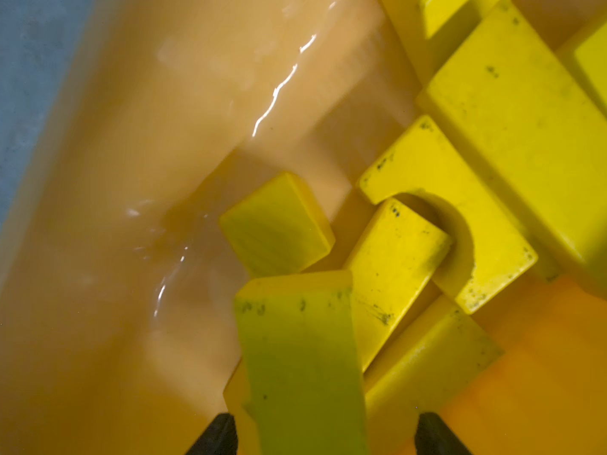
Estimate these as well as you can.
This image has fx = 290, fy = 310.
- Say whether the tub at pixel column 97, row 155 is left of the gripper.
[A] Yes [B] No
- A
- Determine how far the end effector tips are from the yellow bar at pixel column 297, row 345.
[A] 40 millimetres [B] 21 millimetres
- A
- What advance is still needed to bring the fingertips level with the tub at pixel column 97, row 155, in mm?
- 12 millimetres
- I'd like to know the vertical offset, gripper frame, from my fingers' line to the tub at pixel column 97, row 155.
[A] 78 millimetres up [B] 78 millimetres down
- A
